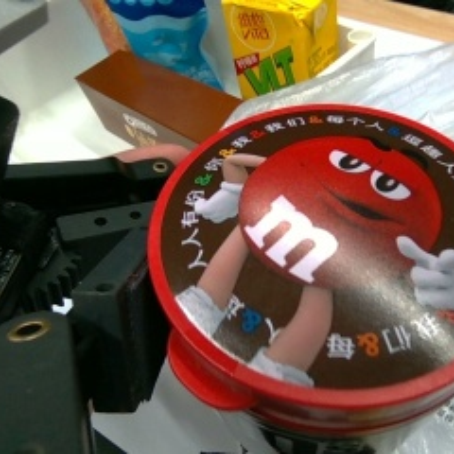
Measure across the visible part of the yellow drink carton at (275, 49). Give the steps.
True size ≈ 7.4 cm
Edges: (231, 49), (339, 49)
Apparent size = 339 - 231 = 108 px
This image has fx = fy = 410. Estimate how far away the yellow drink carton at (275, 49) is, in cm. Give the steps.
Depth = focal length · true size / apparent size = 410 · 7.4 / 108 = 28.1 cm
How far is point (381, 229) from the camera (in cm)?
7.7
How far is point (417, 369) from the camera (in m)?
0.063
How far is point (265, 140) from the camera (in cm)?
9.2
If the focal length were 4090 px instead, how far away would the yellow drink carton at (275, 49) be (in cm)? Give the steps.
Depth = focal length · true size / apparent size = 4090 · 7.4 / 108 = 280.2 cm
